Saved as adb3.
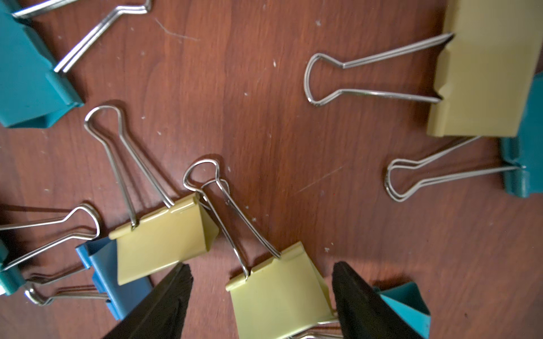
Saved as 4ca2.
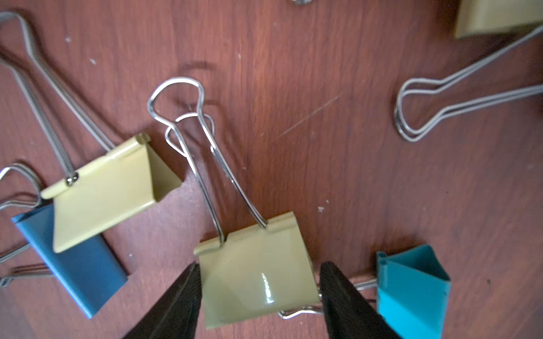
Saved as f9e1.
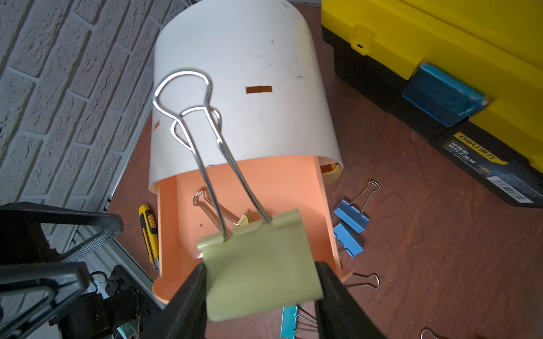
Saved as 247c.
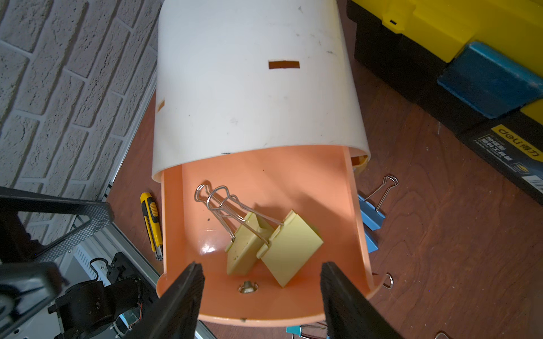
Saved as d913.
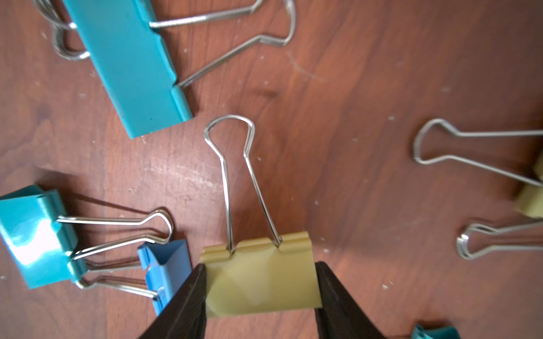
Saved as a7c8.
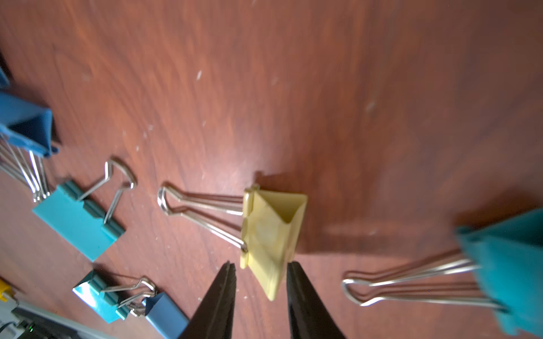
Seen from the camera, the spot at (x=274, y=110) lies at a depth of 3 inches.
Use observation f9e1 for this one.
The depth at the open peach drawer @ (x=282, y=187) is 8 inches.
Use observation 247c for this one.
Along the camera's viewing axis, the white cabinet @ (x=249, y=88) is 5 inches out.
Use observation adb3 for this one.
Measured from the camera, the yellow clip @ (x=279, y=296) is 4 inches away.
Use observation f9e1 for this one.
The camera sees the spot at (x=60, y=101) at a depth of 17 inches.
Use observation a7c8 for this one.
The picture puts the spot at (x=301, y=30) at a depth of 2 inches.
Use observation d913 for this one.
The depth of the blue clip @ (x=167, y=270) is 4 inches.
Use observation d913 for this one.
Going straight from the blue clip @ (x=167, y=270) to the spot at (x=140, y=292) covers 2 inches.
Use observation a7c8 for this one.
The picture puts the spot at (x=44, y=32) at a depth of 3 inches.
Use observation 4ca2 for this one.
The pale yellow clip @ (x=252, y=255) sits 3 inches from the camera.
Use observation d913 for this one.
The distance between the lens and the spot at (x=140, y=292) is 5 inches.
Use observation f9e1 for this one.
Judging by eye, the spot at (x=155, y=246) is 18 inches from the camera.
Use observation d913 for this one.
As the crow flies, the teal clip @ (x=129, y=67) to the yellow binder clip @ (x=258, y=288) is 4 inches.
